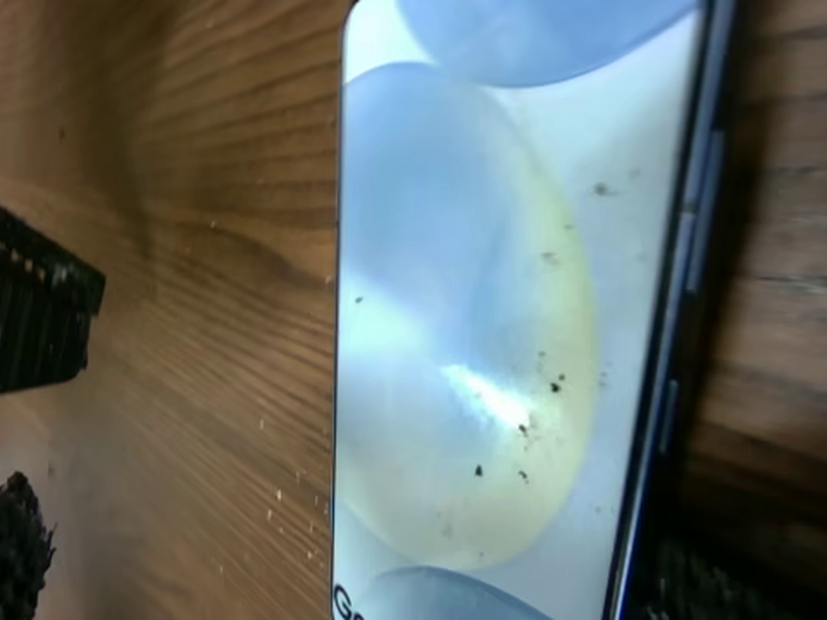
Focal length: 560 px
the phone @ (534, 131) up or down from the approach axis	up
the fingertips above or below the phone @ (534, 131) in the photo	below
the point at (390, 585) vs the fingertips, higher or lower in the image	lower
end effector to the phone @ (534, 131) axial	2.0 cm
